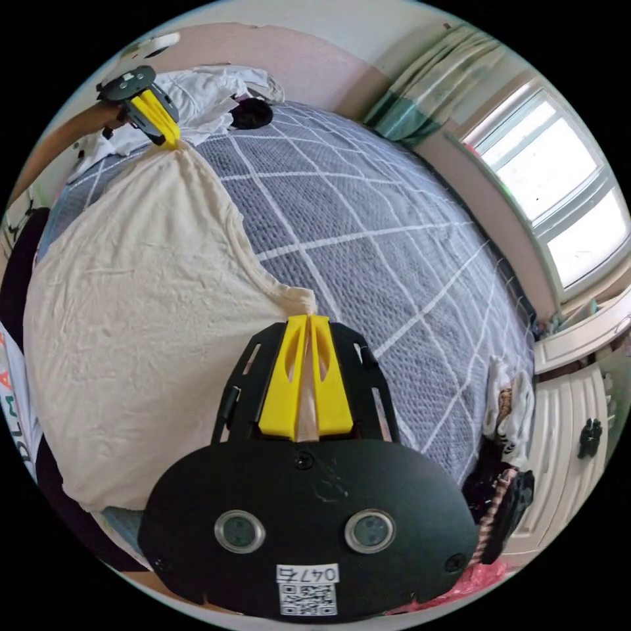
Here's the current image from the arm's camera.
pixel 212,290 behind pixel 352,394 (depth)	11.2 cm
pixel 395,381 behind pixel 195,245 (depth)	6.0 cm
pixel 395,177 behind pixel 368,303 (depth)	28.4 cm
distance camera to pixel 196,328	16.7 cm
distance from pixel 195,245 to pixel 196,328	10.3 cm
